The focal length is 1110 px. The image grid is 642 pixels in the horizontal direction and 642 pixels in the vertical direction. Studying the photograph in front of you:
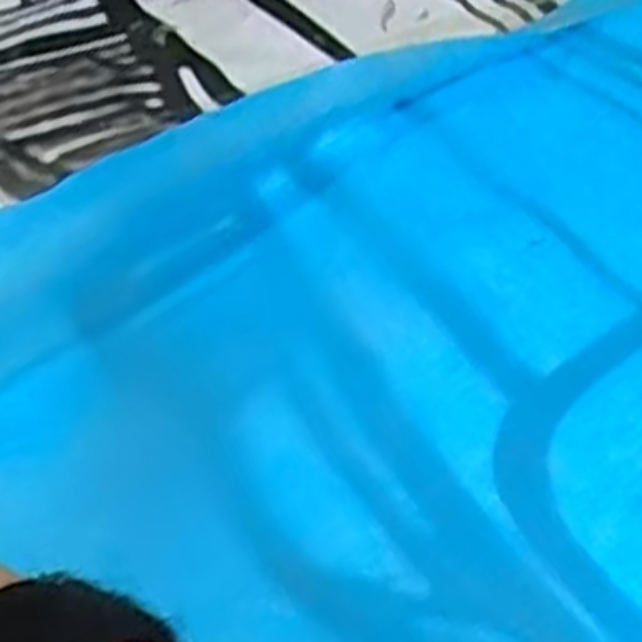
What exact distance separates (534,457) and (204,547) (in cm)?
8.3

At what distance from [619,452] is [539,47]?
0.641ft

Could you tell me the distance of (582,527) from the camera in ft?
0.845

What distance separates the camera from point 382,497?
0.261 m

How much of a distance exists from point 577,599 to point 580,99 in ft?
0.679

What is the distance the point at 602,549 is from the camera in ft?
0.832

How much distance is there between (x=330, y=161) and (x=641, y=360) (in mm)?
114

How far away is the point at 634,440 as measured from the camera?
277 mm

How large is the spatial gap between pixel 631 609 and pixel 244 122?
174mm

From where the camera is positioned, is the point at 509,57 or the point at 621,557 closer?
the point at 621,557

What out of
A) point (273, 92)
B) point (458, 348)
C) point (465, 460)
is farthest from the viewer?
point (273, 92)

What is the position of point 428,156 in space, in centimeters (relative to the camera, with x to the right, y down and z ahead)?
(3.5, -5.3, 35.5)

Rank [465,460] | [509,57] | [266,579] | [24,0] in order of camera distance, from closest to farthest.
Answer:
[266,579], [465,460], [509,57], [24,0]

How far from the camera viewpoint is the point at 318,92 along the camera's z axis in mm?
346

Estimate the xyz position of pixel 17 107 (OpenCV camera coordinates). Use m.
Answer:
(-0.105, -0.074, 0.377)

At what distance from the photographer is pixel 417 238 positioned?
0.326 meters

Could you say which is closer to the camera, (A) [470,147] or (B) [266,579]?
(B) [266,579]

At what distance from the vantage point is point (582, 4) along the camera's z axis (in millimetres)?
445

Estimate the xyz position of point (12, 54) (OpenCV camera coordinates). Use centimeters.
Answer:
(-11.9, -10.3, 41.8)

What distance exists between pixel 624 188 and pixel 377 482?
148mm

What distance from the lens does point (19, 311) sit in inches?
11.47

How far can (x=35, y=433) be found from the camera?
270 millimetres
